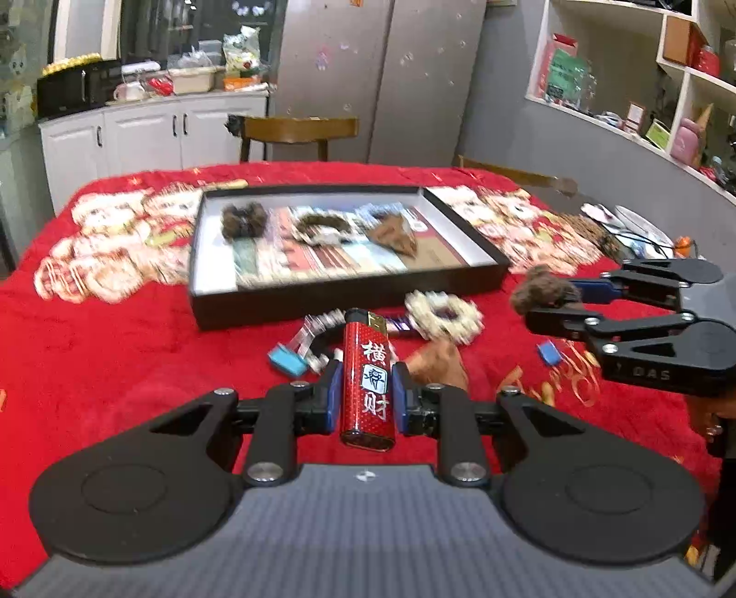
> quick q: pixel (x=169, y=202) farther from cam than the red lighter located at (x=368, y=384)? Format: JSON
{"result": true}
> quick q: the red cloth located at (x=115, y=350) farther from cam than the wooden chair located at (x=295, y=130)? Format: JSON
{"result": false}
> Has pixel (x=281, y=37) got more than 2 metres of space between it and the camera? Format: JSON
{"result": false}
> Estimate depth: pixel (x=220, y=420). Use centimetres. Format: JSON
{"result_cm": 7.8}
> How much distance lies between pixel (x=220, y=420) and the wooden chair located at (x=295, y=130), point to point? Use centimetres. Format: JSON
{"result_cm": 118.2}
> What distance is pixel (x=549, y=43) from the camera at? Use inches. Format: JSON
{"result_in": 40.0}
